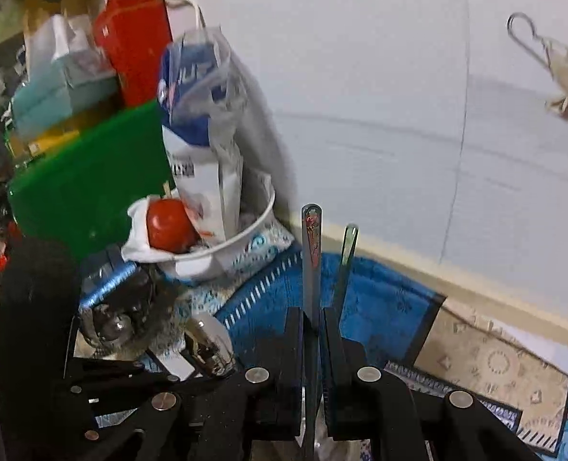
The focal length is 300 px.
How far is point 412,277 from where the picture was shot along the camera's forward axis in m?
0.336

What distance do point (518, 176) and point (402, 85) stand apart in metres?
0.137

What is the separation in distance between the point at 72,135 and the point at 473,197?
545 mm

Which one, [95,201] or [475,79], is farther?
[95,201]

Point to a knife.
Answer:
(312, 263)

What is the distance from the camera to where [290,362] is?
0.083 metres

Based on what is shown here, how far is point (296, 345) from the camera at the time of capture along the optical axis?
0.091m

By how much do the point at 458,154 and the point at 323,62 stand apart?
0.165 meters

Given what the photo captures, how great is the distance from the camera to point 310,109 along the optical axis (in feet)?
1.053

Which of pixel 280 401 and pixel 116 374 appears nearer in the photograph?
pixel 280 401

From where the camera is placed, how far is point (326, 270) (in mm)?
400

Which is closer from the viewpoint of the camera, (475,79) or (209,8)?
(475,79)

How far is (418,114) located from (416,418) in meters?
0.260

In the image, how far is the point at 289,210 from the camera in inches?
17.86

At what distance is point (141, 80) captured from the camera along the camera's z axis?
389 mm

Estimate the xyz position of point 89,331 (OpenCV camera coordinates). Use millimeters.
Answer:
(-260, 128, 313)

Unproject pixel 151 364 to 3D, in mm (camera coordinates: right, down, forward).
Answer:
(-177, 172, 330)

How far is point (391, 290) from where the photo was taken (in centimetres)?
35.9
